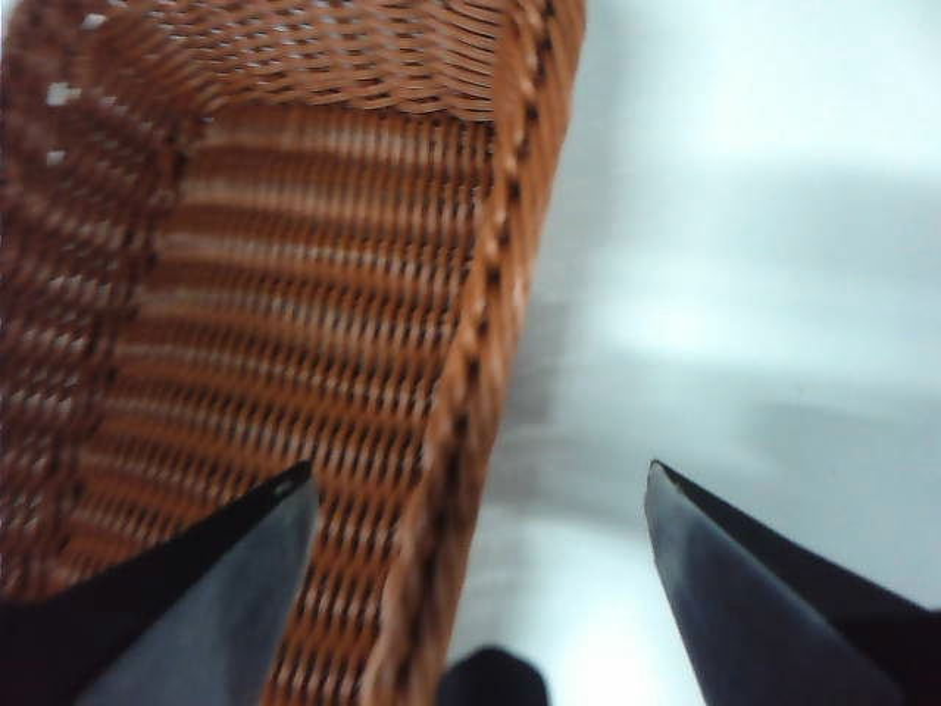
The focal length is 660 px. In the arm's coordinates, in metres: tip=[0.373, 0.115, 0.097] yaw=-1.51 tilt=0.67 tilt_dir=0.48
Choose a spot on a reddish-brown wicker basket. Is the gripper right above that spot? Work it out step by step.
Reddish-brown wicker basket: pixel (275, 202)
Going straight down, the gripper lands at: (554, 489)
Offset right in the image ≈ -0.097 m
Offset up in the image ≈ 0.100 m
Image right, in the arm's axes = (cos(yaw), sin(yaw)) = (cos(-1.51), sin(-1.51)) = (0.061, -0.998)
Image up, in the arm's axes = (-sin(yaw), cos(yaw)) = (0.998, 0.061)
Move = offset right · image right + offset up · image up = -0.097 · (0.061, -0.998) + 0.100 · (0.998, 0.061) = (0.094, 0.103) m
Goal = tip + move = (0.373, 0.115) + (0.094, 0.103) = (0.467, 0.218) m
Length of the move = √(0.094² + 0.103²) = 0.139 m
Lined up (within 0.02 m)? 0.139 ≥ 0.02, so no
